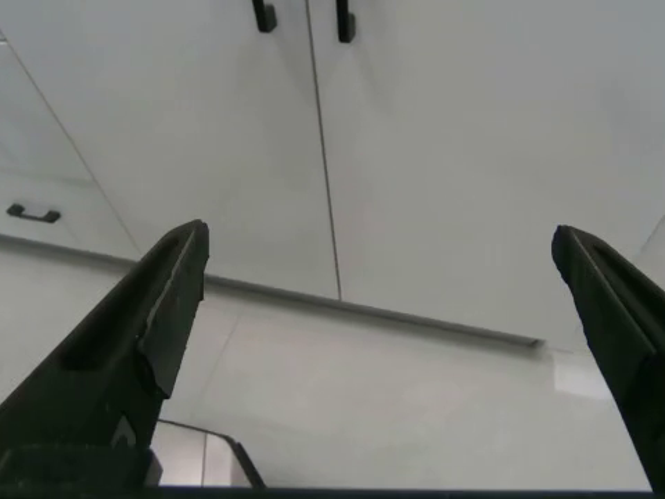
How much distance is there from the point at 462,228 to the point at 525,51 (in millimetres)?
236

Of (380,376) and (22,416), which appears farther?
(380,376)

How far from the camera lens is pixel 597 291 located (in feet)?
0.33

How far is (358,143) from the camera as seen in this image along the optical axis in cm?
51.8

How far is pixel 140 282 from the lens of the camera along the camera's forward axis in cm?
10.0

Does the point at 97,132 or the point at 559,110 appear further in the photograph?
the point at 97,132

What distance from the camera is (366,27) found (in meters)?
0.41

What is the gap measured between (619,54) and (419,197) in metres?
0.25

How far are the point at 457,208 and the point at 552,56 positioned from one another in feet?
0.68

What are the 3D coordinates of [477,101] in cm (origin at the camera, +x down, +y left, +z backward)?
(-14.5, -14.2, -43.9)

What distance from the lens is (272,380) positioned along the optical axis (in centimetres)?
81.5

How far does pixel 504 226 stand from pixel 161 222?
20.98 inches

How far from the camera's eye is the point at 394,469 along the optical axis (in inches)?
27.91

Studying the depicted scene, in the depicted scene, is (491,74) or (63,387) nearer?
(63,387)

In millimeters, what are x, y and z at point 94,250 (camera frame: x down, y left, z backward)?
(1, 463, -898)

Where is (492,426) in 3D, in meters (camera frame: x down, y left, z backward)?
(0.291, -0.264, -0.736)

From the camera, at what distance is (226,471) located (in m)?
0.67

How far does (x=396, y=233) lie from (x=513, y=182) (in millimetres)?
172

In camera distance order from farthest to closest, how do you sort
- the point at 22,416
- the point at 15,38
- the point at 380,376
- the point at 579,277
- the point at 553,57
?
the point at 380,376 > the point at 15,38 > the point at 553,57 > the point at 579,277 > the point at 22,416

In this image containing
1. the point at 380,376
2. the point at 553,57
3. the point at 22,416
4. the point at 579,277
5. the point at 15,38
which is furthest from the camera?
the point at 380,376

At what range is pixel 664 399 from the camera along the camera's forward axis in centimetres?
7.9

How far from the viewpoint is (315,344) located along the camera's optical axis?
2.787ft
